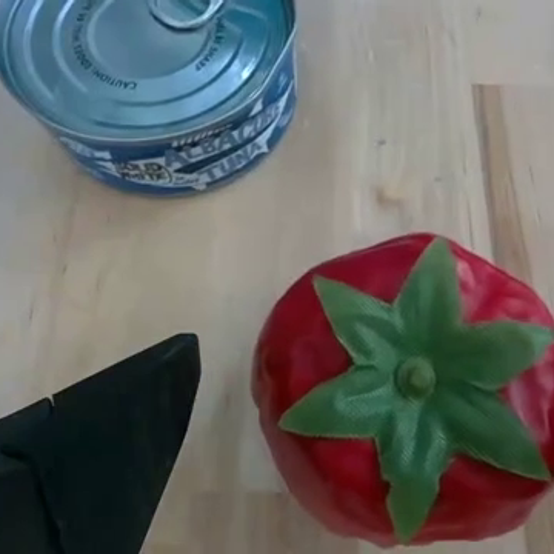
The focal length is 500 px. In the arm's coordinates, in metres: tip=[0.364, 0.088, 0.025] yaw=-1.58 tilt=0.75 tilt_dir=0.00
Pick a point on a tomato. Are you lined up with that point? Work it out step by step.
Tomato: at (413, 390)
Spot straight below the gripper: (394, 357)
Error right in the image ≈ 0.000 m
Error up in the image ≈ -0.011 m
Image right, in the arm's axes = (cos(yaw), sin(yaw)) = (cos(-1.58), sin(-1.58)) = (-0.009, -1.000)
Image up, in the arm's axes = (-sin(yaw), cos(yaw)) = (1.000, -0.009)
Move = error right · image right + error up · image up = 0.000 · (-0.009, -1.000) + (-0.011) · (1.000, -0.009) = (-0.011, 0.000) m
Goal = tip + move = (0.364, 0.088) + (-0.011, 0.000) = (0.353, 0.088) m
Distance to move = √((-0.011)² + 0.000²) = 0.011 m
Lined up (within 0.02 m)? 0.011 < 0.02, so yes
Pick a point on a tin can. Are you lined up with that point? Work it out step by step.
Tin can: at (145, 85)
Spot straight below the gripper: (394, 357)
Error right in the image ≈ -0.067 m
Error up in the image ≈ 0.076 m
Image right, in the arm's axes = (cos(yaw), sin(yaw)) = (cos(-1.58), sin(-1.58)) = (-0.009, -1.000)
Image up, in the arm's axes = (-sin(yaw), cos(yaw)) = (1.000, -0.009)
Move = error right · image right + error up · image up = -0.067 · (-0.009, -1.000) + 0.076 · (1.000, -0.009) = (0.077, 0.066) m
Goal = tip + move = (0.364, 0.088) + (0.077, 0.066) = (0.441, 0.154) m
Distance to move = √(0.077² + 0.066²) = 0.101 m
Lined up (within 0.02 m)? 0.101 ≥ 0.02, so no
